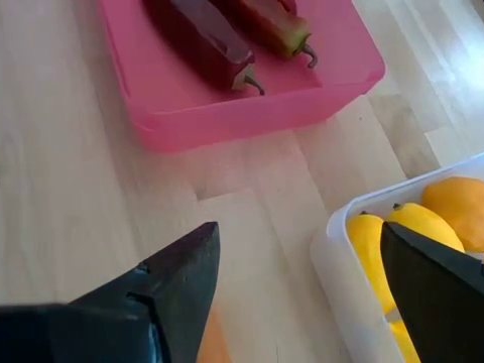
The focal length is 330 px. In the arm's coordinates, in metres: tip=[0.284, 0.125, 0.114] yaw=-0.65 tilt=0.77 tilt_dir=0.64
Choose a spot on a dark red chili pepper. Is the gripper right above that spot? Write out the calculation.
Dark red chili pepper: pixel (193, 26)
Going straight down, the gripper lands at: (242, 276)
Error right in the picture ~ -0.051 m
Error up in the picture ~ 0.178 m
Picture right, in the arm's axes = (cos(yaw), sin(yaw)) = (cos(-0.65), sin(-0.65)) = (0.796, -0.605)
Picture up, in the arm's axes = (-sin(yaw), cos(yaw)) = (0.605, 0.796)
Move = error right * picture right + error up * picture up = -0.051 * (0.796, -0.605) + 0.178 * (0.605, 0.796) = (0.067, 0.173) m
New position = tip + move = (0.284, 0.125) + (0.067, 0.173) = (0.351, 0.298) m
Distance to move = sqrt(0.067**2 + 0.173**2) = 0.186 m
Lined up (within 0.02 m)? 0.186 >= 0.02, so no
